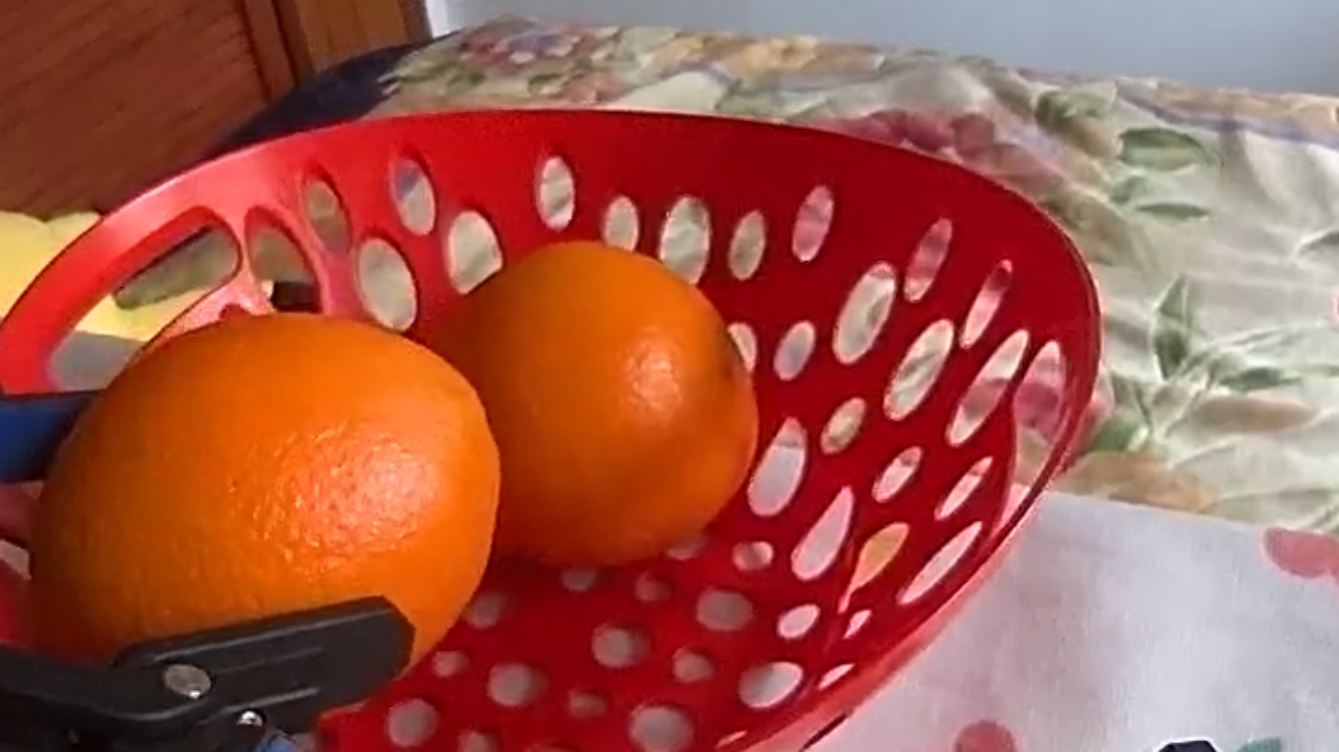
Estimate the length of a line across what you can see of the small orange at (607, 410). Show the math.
Physical span ≈ 7.6 cm
Edges: (554, 244), (654, 554)
Span in pixels = sqrt((654 - 554)^2 + (554 - 244)^2) = 326 px
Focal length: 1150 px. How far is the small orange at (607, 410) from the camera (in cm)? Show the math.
Distance = focal length * physical span / span in pixels = 1150 * 7.6 / 326 = 26.8 cm
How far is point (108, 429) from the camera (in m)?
0.18
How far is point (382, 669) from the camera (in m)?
0.18
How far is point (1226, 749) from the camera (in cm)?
23.7
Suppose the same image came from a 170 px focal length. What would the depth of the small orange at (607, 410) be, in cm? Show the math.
Distance = focal length * physical span / span in pixels = 170 * 7.6 / 326 = 4.0 cm
